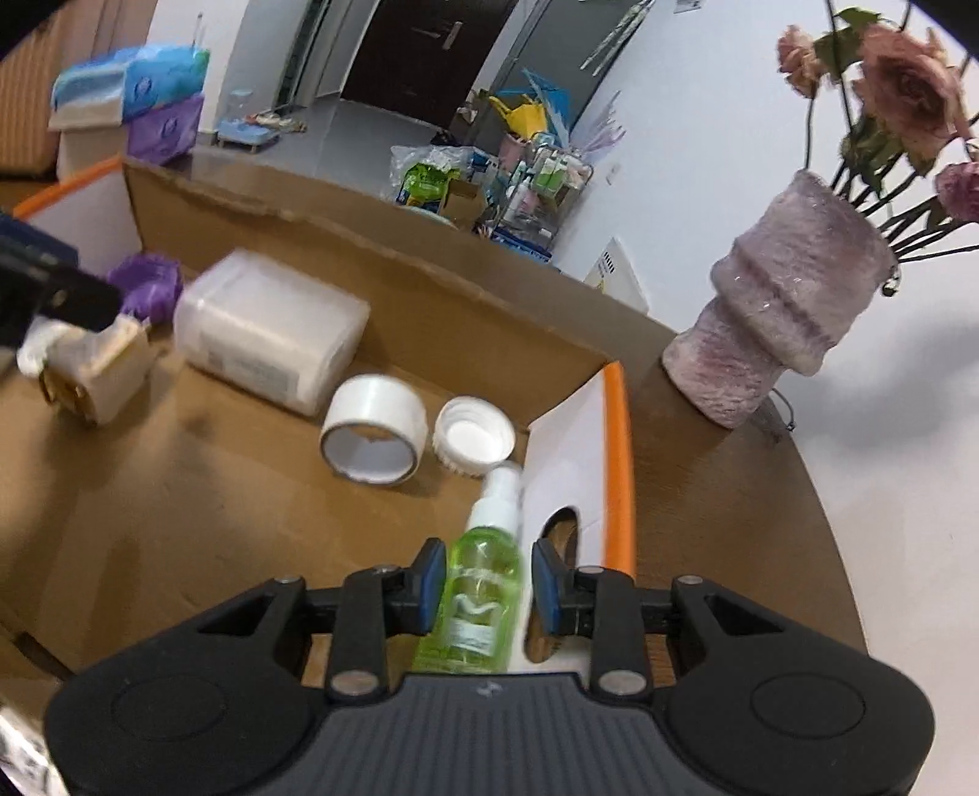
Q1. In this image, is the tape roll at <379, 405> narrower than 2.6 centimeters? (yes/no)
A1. no

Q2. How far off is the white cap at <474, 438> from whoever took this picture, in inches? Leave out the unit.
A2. 8.9

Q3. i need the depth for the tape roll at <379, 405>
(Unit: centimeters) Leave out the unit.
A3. 17.6

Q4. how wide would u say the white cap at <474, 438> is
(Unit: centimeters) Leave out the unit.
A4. 4.0

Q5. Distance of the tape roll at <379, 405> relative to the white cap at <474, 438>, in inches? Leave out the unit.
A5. 2.5

